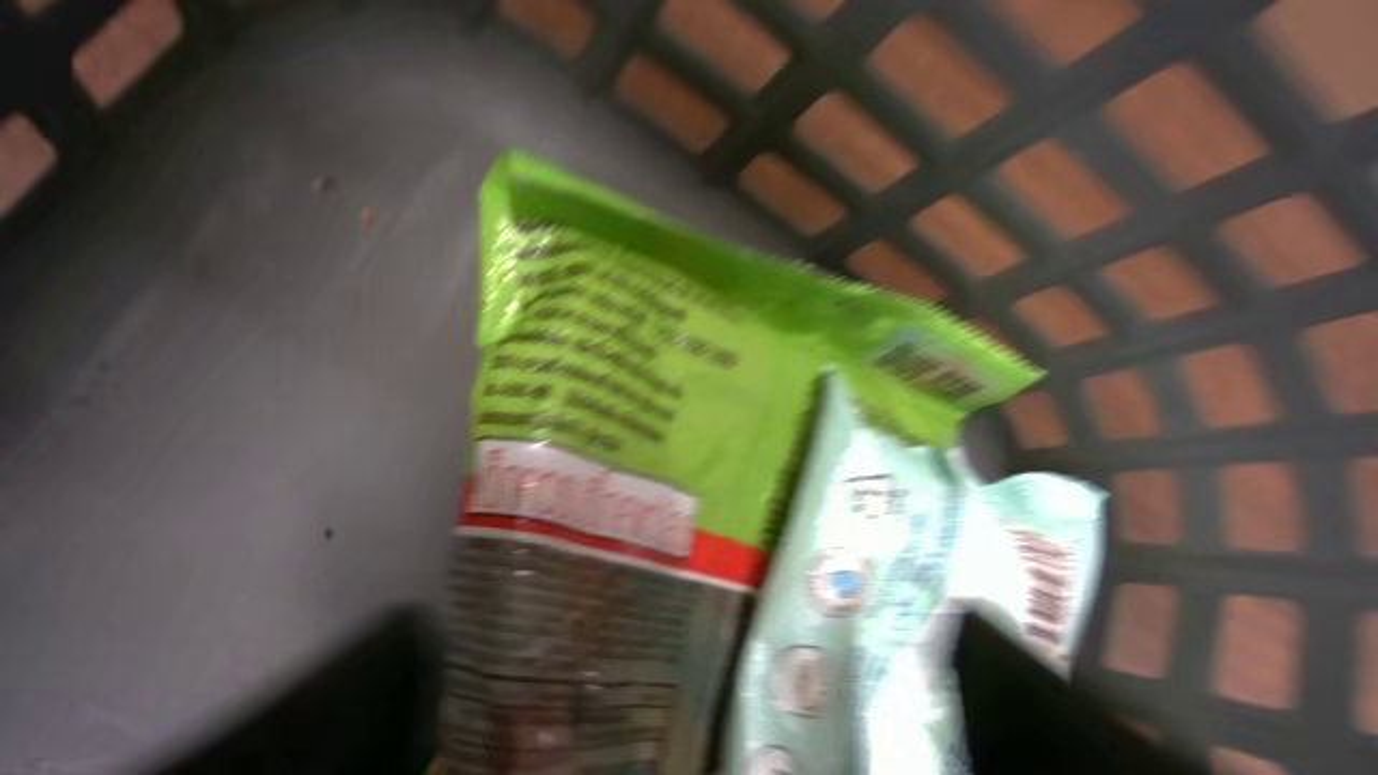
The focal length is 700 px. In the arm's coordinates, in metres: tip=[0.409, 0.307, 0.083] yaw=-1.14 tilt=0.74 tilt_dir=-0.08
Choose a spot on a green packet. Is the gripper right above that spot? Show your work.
Green packet: at (662, 334)
Going straight down, the gripper lands at: (613, 608)
Offset right in the picture: about 0.006 m
Offset up in the picture: about 0.049 m
Picture right, in the arm's axes = (cos(yaw), sin(yaw)) = (cos(-1.14), sin(-1.14)) = (0.418, -0.909)
Picture up, in the arm's axes = (-sin(yaw), cos(yaw)) = (0.909, 0.418)
Move = offset right * picture right + offset up * picture up = 0.006 * (0.418, -0.909) + 0.049 * (0.909, 0.418) = (0.047, 0.015) m
New position = tip + move = (0.409, 0.307) + (0.047, 0.015) = (0.456, 0.322) m
Length of the move = sqrt(0.047^2 + 0.015^2) = 0.049 m
Lined up (within 0.02 m)? 0.049 >= 0.02, so no
